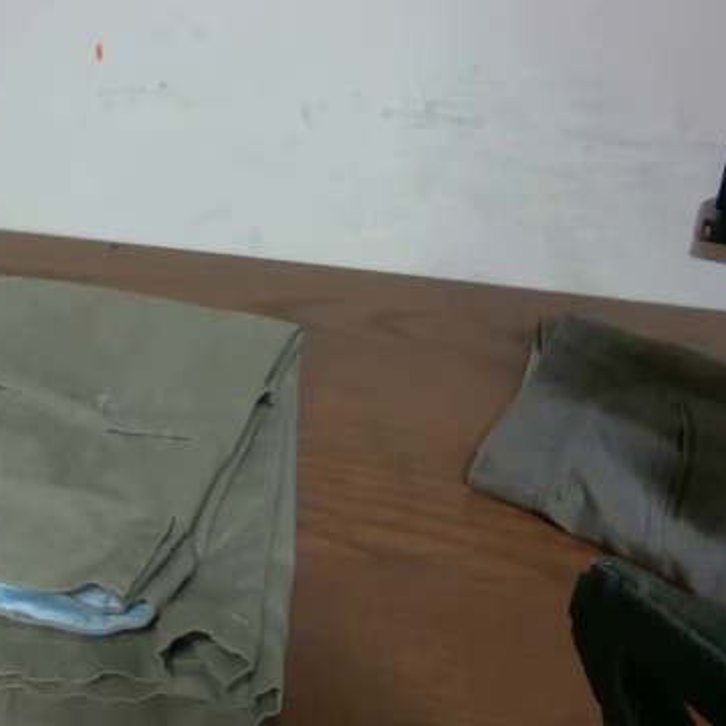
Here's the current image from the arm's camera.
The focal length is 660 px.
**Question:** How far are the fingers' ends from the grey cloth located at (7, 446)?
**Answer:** 0.255 metres

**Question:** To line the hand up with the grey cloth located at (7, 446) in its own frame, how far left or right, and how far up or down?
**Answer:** left by 0.127 metres, then down by 0.103 metres

